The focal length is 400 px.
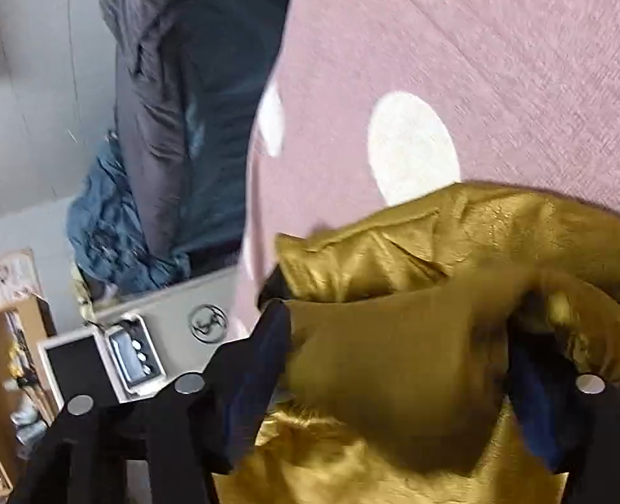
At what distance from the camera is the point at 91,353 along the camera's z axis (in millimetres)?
1299

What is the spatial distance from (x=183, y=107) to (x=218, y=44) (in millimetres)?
173

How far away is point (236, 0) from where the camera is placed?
57.1 cm

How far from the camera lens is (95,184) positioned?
61.93 inches

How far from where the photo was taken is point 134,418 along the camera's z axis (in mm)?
80

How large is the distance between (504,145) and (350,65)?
112mm

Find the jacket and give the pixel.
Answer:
(454, 431)

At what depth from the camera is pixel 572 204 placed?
11.2cm

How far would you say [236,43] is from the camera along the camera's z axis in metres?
0.661

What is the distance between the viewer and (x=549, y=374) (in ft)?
0.254

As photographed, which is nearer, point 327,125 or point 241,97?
point 327,125

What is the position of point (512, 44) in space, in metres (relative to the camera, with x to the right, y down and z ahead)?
(0.077, -0.081, 0.125)

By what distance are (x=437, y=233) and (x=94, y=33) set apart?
4.893ft

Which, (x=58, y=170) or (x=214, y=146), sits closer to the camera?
(x=214, y=146)

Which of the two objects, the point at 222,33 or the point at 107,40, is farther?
the point at 107,40

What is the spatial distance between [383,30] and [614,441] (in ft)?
0.663

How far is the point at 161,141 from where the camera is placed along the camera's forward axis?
86.6cm

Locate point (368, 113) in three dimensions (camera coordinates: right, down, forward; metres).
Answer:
(0.032, -0.077, 0.210)
